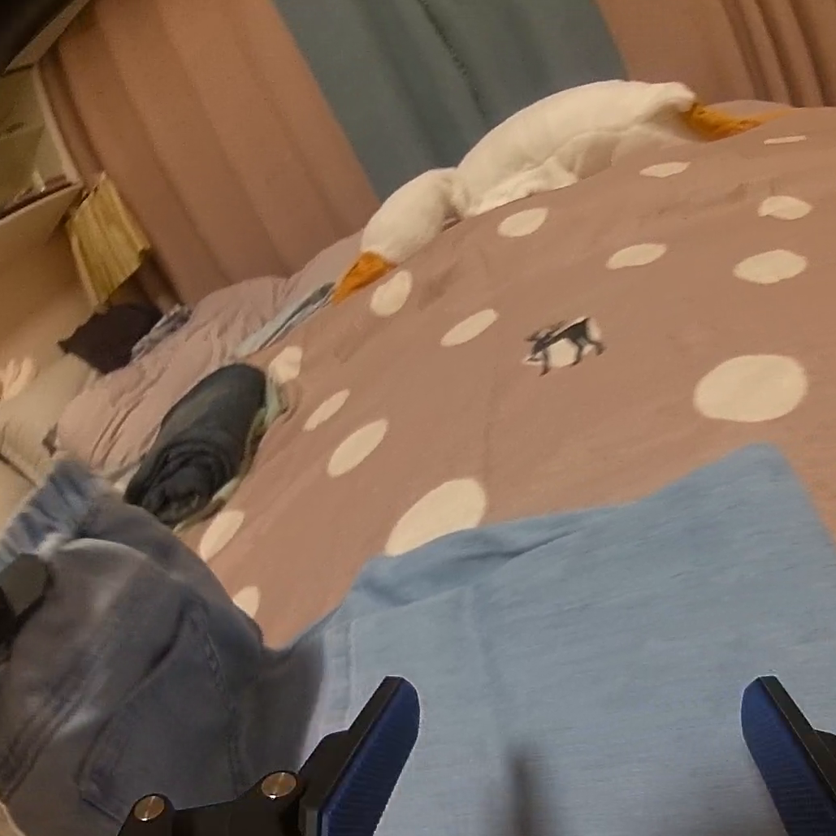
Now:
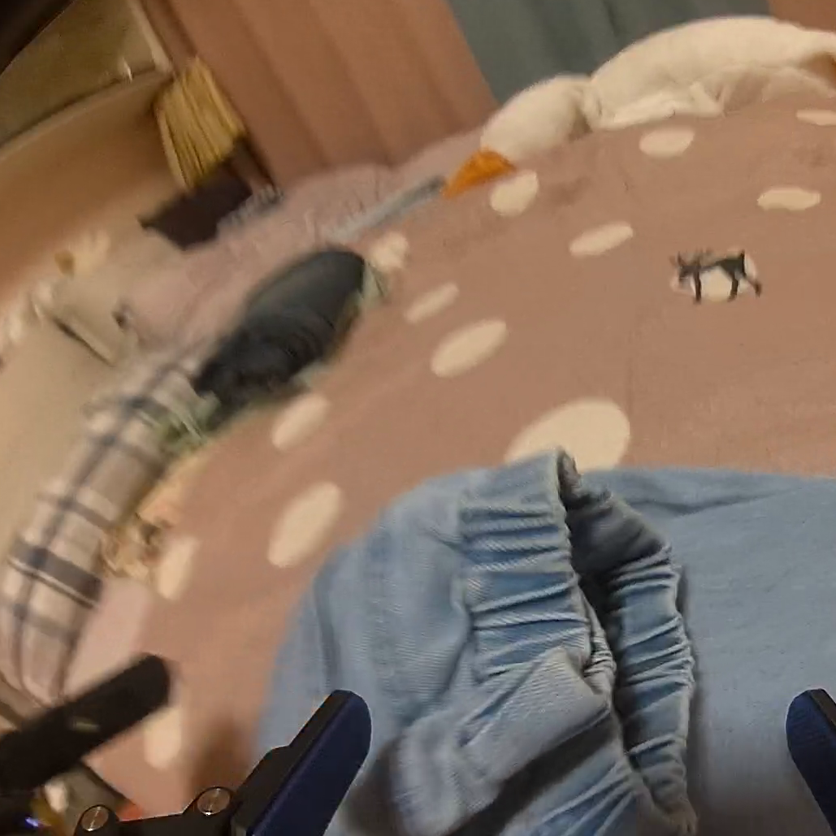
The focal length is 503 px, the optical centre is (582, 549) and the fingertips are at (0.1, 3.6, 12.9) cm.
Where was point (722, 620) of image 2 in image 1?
[550, 640]
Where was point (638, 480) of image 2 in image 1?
[481, 538]
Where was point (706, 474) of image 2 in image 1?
[539, 521]
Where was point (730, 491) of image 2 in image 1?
[557, 531]
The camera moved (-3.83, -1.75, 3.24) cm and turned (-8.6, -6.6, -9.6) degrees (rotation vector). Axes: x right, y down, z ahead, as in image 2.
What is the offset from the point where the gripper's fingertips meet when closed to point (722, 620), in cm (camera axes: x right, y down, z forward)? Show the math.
Same point in image 1: (550, 640)
Lens distortion: small
With the camera's turn undone = (550, 640) rotated by (8.6, 6.6, 9.6) degrees = (600, 562)
Parallax in x = 600 − 722 = -122 px
Pixels from centre = 600 − 582 = 18 px
Depth = (focal length × move right − pixels from centre × move ahead) / parallax = (503 × (-3.83) − 18 × 3.24) / (-122) = (-1926.49 − 58.32) / (-122) = -1984.81 / (-122) = 16.3 cm
Right of the camera ≈ 4.7 cm
Down from the camera ≈ 2.4 cm
From the fingertips = (right, down, depth) − fingertips = (4.7, 2.4, 16.3) − (0.1, 3.6, 12.9) = (4.6, -1.2, 3.4) cm
Is that point where the fingertips would close? no
